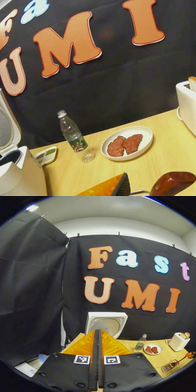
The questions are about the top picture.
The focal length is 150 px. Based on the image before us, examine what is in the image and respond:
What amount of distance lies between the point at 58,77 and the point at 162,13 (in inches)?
24.92

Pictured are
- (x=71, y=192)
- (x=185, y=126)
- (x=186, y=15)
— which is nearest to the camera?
(x=71, y=192)

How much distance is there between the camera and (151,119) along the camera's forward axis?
2.094ft

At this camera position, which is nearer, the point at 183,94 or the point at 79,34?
the point at 183,94

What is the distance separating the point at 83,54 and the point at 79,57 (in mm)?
24

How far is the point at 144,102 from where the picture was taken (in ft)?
2.372

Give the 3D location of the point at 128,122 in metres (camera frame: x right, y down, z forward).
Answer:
(0.157, 0.145, 0.774)

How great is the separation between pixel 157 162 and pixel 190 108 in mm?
200

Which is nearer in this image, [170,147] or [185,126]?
[170,147]

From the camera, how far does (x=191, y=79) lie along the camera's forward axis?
0.376 metres

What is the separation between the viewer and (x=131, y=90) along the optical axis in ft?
2.367

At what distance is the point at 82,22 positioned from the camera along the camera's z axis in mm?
682

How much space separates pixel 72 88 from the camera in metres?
0.793

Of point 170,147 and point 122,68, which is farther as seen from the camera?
point 122,68

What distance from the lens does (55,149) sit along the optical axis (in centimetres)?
74.9

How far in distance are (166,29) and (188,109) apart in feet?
1.558

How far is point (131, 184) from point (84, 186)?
159 millimetres

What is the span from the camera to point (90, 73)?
2.449 feet

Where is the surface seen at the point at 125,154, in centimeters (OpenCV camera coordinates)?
(8.1, 20.9, 46.1)

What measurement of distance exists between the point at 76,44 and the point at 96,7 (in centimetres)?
23.9

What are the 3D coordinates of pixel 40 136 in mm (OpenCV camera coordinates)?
(-420, 270, 960)

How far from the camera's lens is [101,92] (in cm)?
76.0

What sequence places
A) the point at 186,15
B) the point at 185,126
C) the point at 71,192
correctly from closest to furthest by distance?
the point at 71,192 < the point at 185,126 < the point at 186,15
